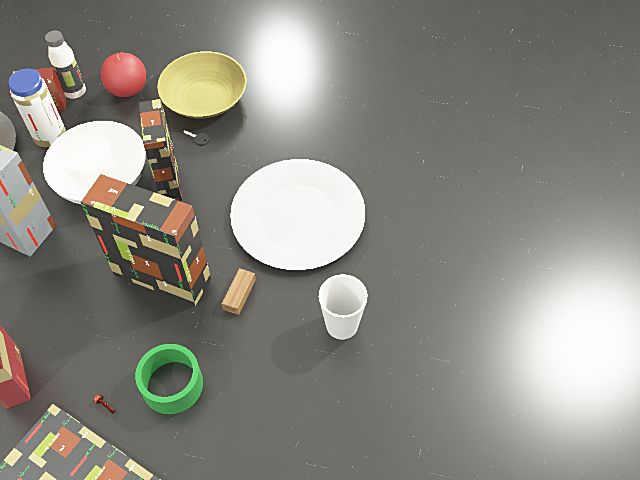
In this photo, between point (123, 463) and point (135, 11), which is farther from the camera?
point (135, 11)

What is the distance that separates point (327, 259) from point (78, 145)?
507 millimetres

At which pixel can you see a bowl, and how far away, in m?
[93, 158], 1.419 m

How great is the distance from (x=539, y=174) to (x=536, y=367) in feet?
1.238

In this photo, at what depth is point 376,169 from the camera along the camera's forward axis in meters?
1.407

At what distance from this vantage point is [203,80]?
1525 mm

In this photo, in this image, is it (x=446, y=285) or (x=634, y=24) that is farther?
(x=634, y=24)

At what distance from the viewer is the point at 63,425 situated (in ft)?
3.730

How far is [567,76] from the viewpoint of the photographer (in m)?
1.527

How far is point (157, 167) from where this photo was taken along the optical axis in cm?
128.6

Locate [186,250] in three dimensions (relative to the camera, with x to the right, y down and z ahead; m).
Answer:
(-0.196, 0.015, 1.146)

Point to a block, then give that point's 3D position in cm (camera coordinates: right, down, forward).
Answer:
(238, 291), at (-13.1, 8.3, 124.8)

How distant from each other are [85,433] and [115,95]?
26.22 inches

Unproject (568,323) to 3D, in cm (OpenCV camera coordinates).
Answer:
(39.5, 13.3, 123.6)

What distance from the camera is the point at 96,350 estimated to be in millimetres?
1219

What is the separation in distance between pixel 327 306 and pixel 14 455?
0.503 metres

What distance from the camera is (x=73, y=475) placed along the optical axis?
1.097 meters

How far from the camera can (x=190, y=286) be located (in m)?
1.209

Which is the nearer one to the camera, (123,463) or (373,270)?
(123,463)
